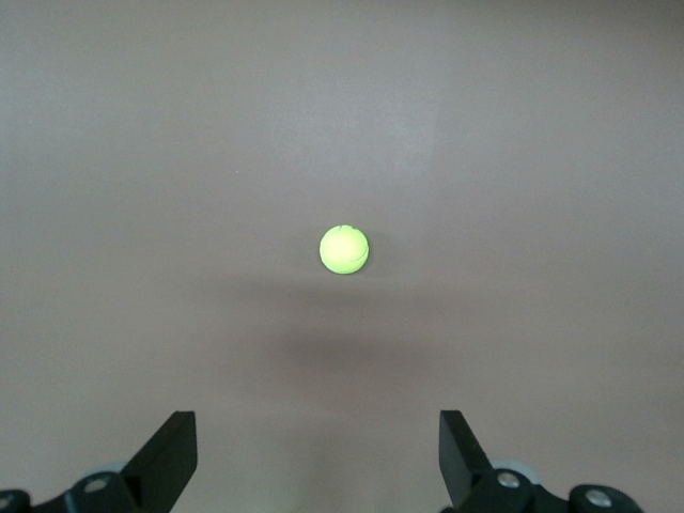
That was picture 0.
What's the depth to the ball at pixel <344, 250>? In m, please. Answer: 0.544 metres.
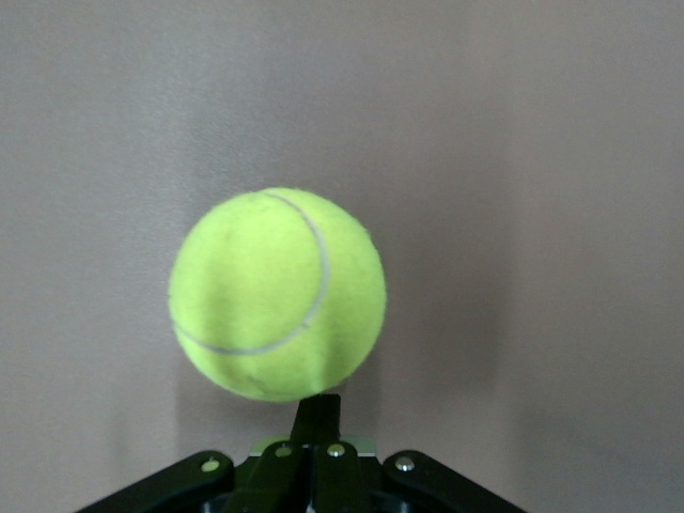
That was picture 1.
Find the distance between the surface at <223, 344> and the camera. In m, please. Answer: 0.102 metres.
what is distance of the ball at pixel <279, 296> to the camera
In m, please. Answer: 0.100 metres.
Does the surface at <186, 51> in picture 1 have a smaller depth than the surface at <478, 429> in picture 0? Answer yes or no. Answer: Yes.
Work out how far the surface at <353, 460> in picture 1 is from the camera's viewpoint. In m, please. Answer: 0.114 metres.
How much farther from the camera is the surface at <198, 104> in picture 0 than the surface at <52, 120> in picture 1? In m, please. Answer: 0.429 metres.
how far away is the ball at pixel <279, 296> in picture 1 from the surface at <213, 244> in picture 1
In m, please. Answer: 0.022 metres.
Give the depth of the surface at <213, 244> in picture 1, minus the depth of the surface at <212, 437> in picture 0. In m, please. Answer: -0.552 metres.
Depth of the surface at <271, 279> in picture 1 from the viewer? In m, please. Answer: 0.100 metres.
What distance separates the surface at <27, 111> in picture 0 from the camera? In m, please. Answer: 0.586 metres.
